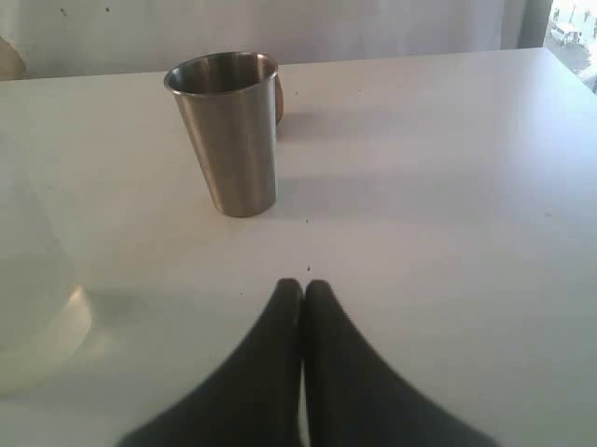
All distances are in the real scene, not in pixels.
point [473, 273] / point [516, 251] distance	4.2 cm
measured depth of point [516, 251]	34.3 cm
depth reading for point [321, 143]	50.7 cm
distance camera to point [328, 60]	74.7 cm
